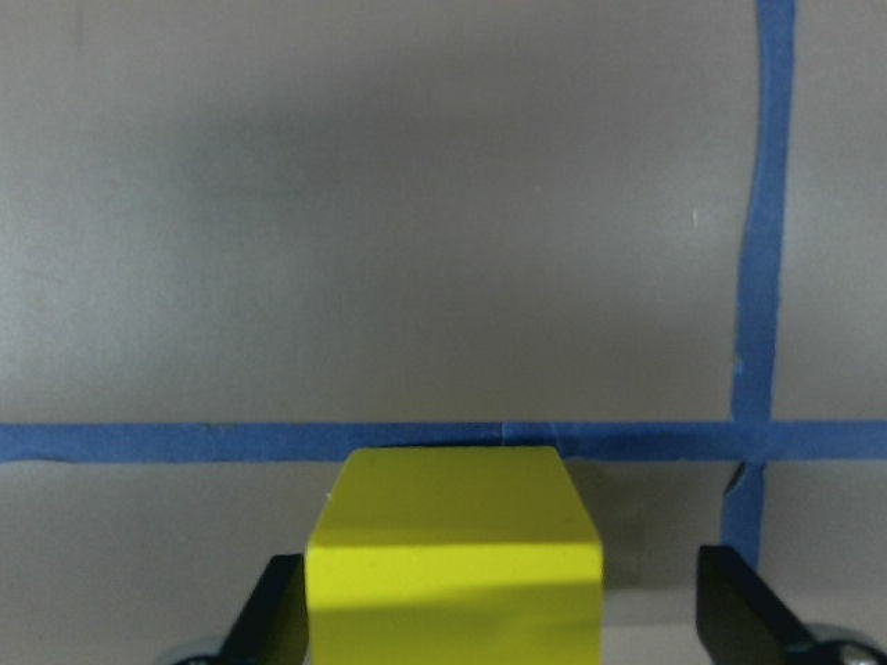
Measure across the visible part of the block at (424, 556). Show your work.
Actual size: about 4.9 cm
Edge pixels: (306, 556), (602, 556)
Size in the image = 602 - 306 = 296 px
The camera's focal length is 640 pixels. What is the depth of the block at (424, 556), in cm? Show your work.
Depth = focal length * actual size / size in the image = 640 * 4.9 / 296 = 10.6 cm
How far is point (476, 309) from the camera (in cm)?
15.2
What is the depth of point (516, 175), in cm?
14.8
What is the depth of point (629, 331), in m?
0.153
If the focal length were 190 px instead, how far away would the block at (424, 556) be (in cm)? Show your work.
Depth = focal length * actual size / size in the image = 190 * 4.9 / 296 = 3.1 cm
